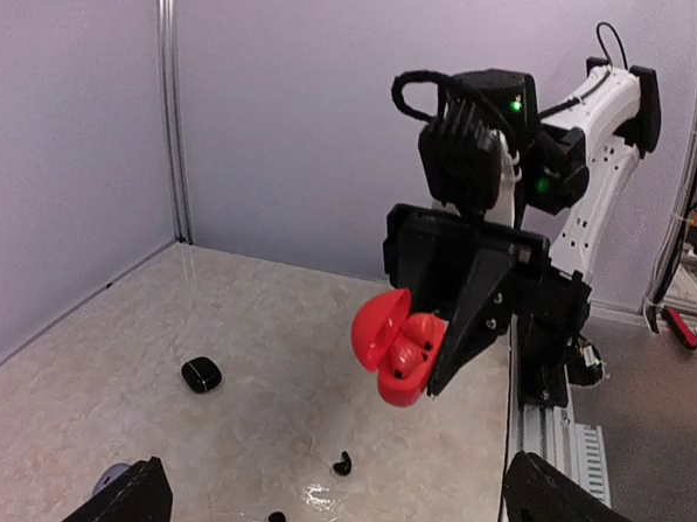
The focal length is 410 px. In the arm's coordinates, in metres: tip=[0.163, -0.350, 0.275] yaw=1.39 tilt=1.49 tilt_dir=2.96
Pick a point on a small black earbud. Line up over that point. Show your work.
Small black earbud: pixel (278, 520)
Where the gripper would land: below the picture
Offset right in the picture: about -0.051 m
Offset up in the picture: about 0.125 m
Picture right, in the arm's axes = (cos(yaw), sin(yaw)) = (cos(1.39), sin(1.39)) = (0.180, 0.984)
Picture up, in the arm's axes = (-sin(yaw), cos(yaw)) = (-0.984, 0.180)
Move = offset right * picture right + offset up * picture up = -0.051 * (0.180, 0.984) + 0.125 * (-0.984, 0.180) = (-0.132, -0.028) m
New position = tip + move = (0.163, -0.350) + (-0.132, -0.028) = (0.031, -0.378) m
Distance to move = sqrt((-0.132)^2 + (-0.028)^2) = 0.135 m
Already lined up (within 0.02 m)? 0.135 >= 0.02, so no
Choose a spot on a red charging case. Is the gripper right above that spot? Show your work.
Red charging case: pixel (395, 343)
Where the gripper would land: below the picture
Offset right in the picture: about 0.028 m
Offset up in the picture: about 0.086 m
Picture right, in the arm's axes = (cos(yaw), sin(yaw)) = (cos(1.39), sin(1.39)) = (0.180, 0.984)
Picture up, in the arm's axes = (-sin(yaw), cos(yaw)) = (-0.984, 0.180)
Move = offset right * picture right + offset up * picture up = 0.028 * (0.180, 0.984) + 0.086 * (-0.984, 0.180) = (-0.080, 0.043) m
New position = tip + move = (0.163, -0.350) + (-0.080, 0.043) = (0.083, -0.307) m
Distance to move = sqrt((-0.080)^2 + 0.043^2) = 0.091 m
Lined up (within 0.02 m)? 0.091 >= 0.02, so no
